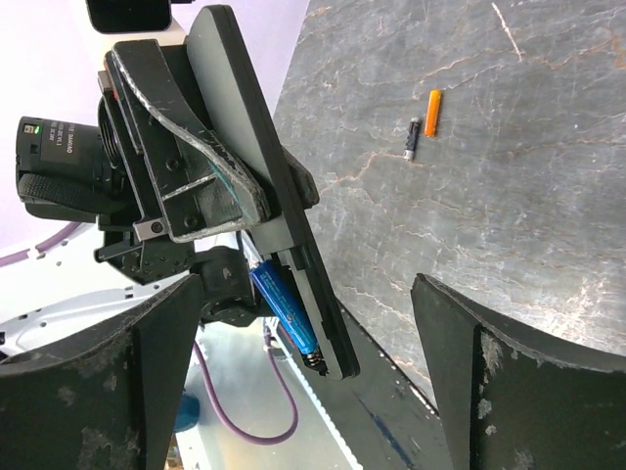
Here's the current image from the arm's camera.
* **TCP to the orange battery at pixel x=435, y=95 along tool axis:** 25cm
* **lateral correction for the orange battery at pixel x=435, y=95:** 12cm right
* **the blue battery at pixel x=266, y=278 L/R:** left
